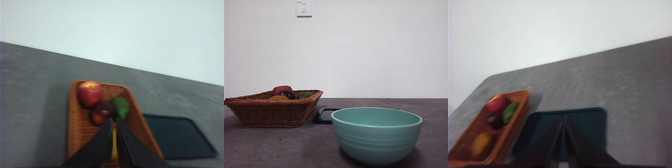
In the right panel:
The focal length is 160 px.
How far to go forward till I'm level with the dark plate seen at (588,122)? ~265 millimeters
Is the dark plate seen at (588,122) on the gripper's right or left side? right
